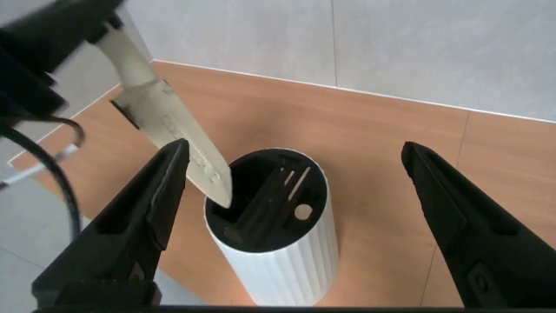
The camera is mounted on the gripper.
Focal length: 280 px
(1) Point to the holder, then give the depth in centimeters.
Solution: (278, 243), 30.1 cm
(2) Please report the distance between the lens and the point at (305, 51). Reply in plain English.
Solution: The estimated depth of the point at (305, 51) from the camera is 74.2 cm.
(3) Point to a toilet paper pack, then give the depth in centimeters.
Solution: I don't see any toilet paper pack in this image.
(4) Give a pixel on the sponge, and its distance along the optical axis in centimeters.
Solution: This image doesn't seem to have a sponge in it.
